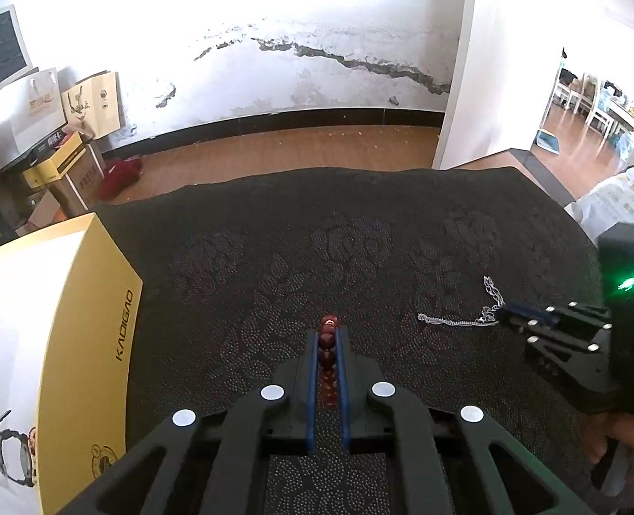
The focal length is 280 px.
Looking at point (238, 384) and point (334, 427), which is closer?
point (334, 427)

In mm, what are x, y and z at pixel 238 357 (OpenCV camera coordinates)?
(-69, 86, 228)

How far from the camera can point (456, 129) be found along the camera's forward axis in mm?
1005

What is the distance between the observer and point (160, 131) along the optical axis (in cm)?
129.5

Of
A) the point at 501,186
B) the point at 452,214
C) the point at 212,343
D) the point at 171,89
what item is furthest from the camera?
the point at 171,89

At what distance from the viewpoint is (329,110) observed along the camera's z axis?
138.5cm

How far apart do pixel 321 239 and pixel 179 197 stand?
0.226 metres

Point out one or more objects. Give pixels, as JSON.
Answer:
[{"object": "white bag", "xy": [620, 206]}, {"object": "dark red bead bracelet", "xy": [327, 349]}, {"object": "chain", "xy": [454, 320]}]

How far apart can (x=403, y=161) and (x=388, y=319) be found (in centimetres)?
115.9

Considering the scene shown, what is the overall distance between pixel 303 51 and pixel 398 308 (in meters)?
1.375

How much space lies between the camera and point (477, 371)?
212 millimetres

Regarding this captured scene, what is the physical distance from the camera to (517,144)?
1.395 metres

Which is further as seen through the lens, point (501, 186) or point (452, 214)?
point (501, 186)

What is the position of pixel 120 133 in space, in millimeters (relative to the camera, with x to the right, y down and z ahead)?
(-1132, -722, 1220)

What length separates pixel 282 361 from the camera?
22.7 centimetres

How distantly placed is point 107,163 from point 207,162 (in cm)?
63.4

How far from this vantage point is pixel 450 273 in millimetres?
282

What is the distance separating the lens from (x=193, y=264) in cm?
29.4
